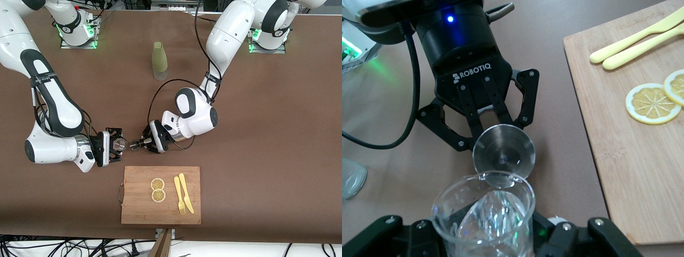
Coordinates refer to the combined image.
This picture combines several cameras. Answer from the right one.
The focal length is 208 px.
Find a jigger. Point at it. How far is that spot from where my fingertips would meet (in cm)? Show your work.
Where the fingertips would meet: pixel (500, 205), depth ≈ 16.4 cm
Jigger: pixel (504, 152), depth ≈ 19.3 cm
Ahead = object depth − fingertip depth = 19.3 − 16.4 = 2.9 cm
Right of the fingertips ≈ 0.1 cm
Down from the fingertips ≈ -3.8 cm
Distance = √(ahead² + right² + down²) = √(2.9² + 0.1² + (-3.8)²) = 4.8 cm
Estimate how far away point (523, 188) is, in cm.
13.7
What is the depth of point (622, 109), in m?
0.26
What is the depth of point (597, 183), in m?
0.25
